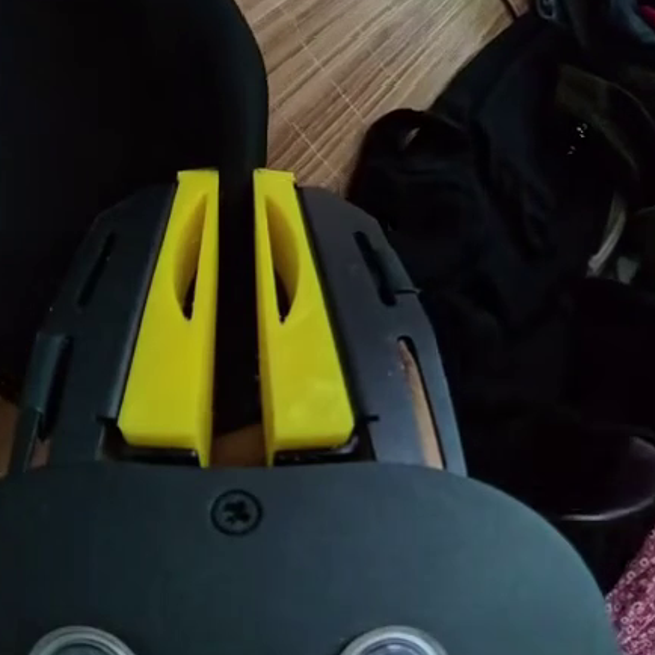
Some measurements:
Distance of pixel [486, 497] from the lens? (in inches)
Approx. 2.4 inches.
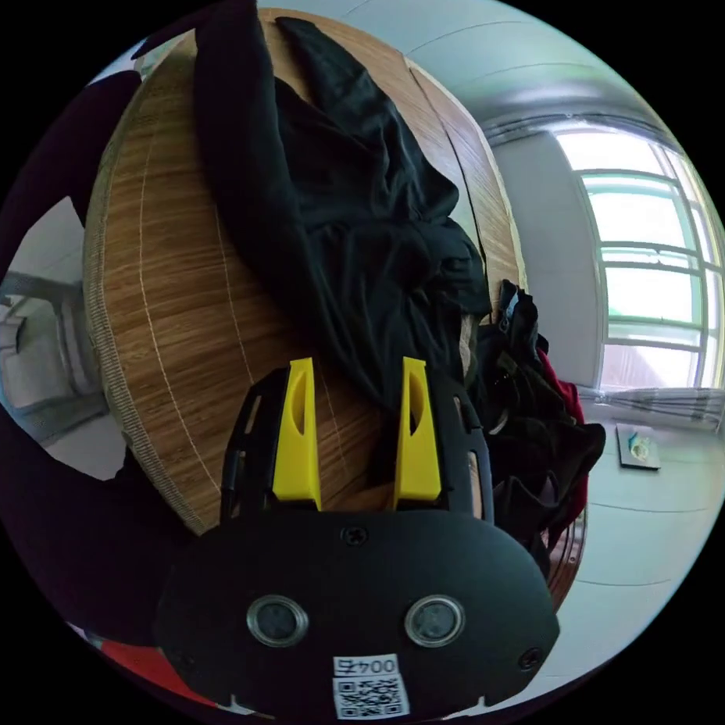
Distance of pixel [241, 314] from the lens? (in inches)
Approx. 6.4 inches.
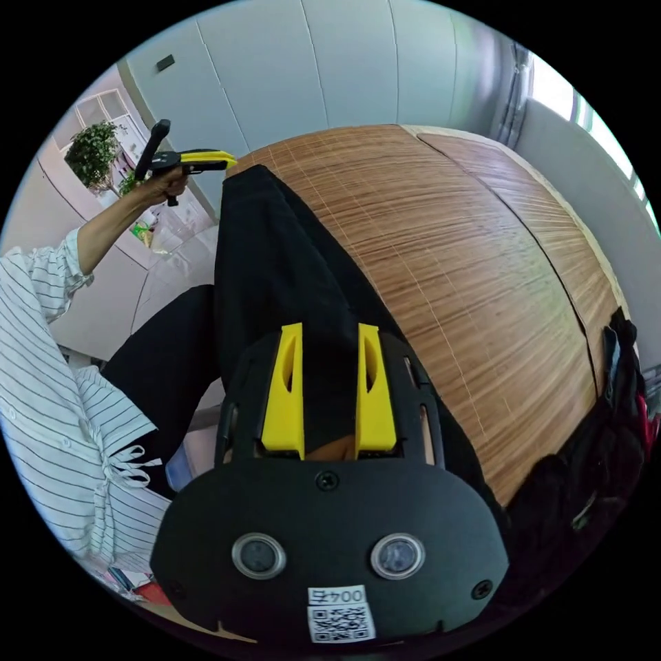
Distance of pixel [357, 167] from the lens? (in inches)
Approx. 15.8 inches.
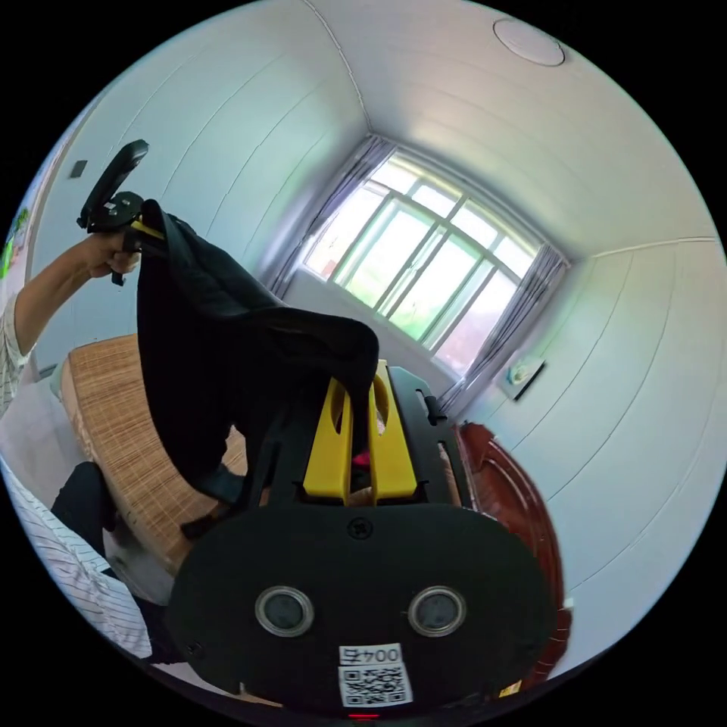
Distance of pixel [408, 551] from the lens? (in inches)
Approx. 1.6 inches.
